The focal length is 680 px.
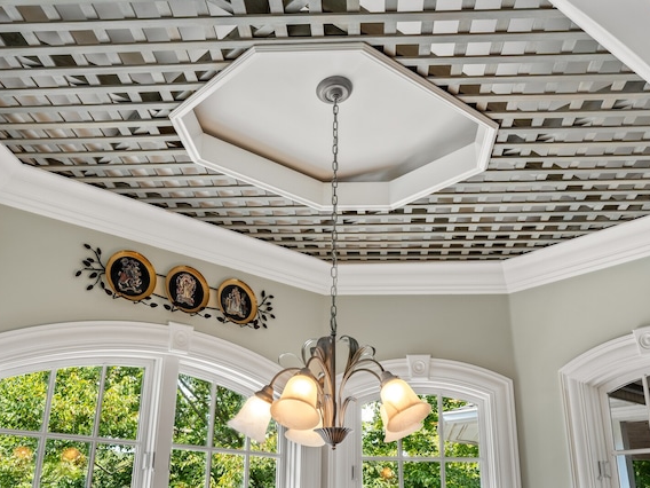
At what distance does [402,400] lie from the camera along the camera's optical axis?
234 centimetres

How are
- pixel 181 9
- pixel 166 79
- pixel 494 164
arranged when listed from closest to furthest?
pixel 181 9
pixel 166 79
pixel 494 164

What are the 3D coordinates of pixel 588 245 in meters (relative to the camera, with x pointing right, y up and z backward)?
(1.50, -0.01, -3.83)

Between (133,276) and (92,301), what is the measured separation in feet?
0.80

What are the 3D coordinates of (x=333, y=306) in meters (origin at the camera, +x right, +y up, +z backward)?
(0.04, -0.26, -2.83)

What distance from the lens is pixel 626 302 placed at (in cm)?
365

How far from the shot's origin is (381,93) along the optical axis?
2.93 metres

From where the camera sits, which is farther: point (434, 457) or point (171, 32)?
point (434, 457)

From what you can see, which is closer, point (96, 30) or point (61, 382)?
point (96, 30)

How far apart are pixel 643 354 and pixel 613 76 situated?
65.3 inches

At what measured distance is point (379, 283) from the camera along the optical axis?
4.18m

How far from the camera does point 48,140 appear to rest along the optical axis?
3.00 m

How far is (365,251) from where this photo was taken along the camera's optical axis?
4.06 meters

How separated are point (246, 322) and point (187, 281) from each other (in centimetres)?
43

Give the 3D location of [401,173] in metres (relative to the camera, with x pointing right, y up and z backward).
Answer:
(0.40, 0.37, -3.54)

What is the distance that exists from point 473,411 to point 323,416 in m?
1.91

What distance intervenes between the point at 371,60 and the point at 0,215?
1.88m

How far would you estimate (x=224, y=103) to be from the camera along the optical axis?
300 centimetres

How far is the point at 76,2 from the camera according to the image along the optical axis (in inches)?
86.0

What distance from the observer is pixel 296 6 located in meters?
2.25

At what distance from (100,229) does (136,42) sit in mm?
1312

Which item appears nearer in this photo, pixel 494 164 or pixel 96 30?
pixel 96 30

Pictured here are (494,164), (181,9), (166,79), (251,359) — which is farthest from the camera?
(251,359)
